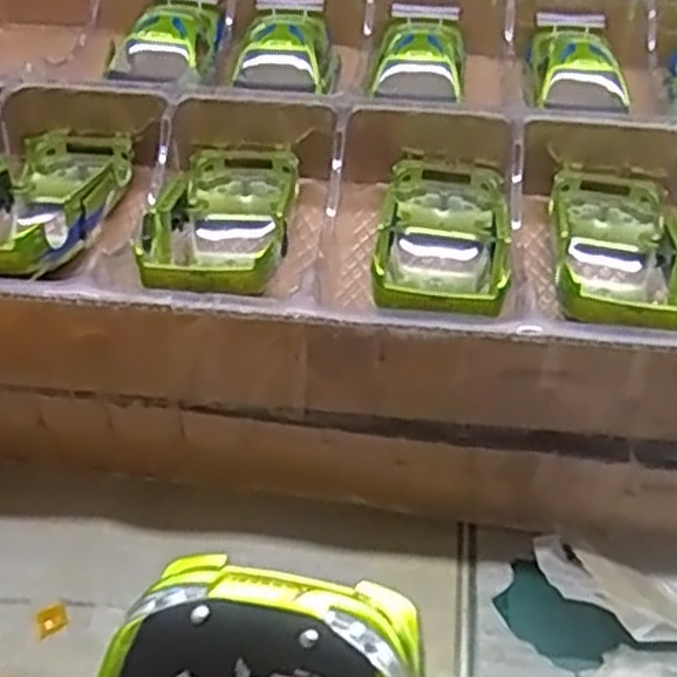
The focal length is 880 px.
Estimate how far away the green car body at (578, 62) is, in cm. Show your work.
Endpoints: (527, 68), (621, 68)
True size ≈ 5.3 cm
Size in the image = 621 - 527 = 94 px
Distance = focal length · true size / size in the image = 880 · 5.3 / 94 = 49.6 cm
